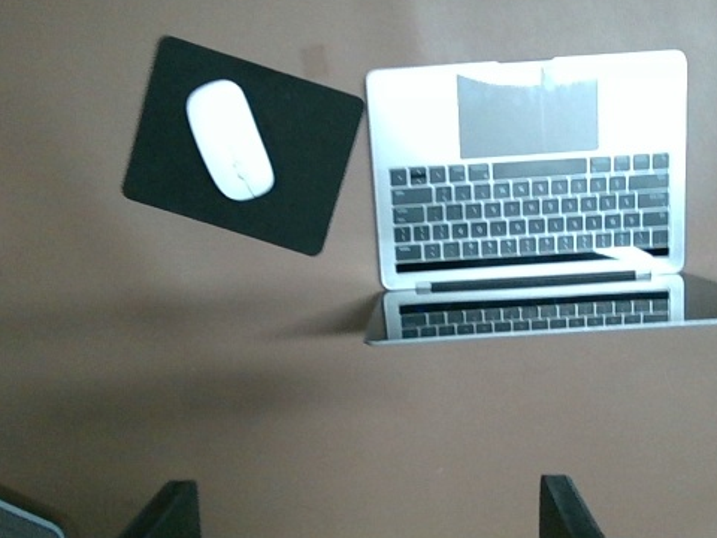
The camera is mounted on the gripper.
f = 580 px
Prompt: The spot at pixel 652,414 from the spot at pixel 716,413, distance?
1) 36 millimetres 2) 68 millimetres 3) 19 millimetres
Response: 2

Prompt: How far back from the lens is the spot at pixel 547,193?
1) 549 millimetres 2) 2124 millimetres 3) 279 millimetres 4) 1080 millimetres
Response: 1

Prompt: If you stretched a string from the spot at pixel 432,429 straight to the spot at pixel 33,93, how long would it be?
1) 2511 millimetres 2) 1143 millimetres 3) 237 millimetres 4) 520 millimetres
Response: 4

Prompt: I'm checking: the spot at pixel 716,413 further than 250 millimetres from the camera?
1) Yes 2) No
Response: 1

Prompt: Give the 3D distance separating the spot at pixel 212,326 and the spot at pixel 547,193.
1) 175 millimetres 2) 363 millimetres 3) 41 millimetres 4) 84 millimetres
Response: 2

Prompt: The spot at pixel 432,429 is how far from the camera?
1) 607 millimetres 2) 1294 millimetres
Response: 1

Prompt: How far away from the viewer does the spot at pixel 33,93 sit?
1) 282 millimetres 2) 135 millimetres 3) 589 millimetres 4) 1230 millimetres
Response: 3

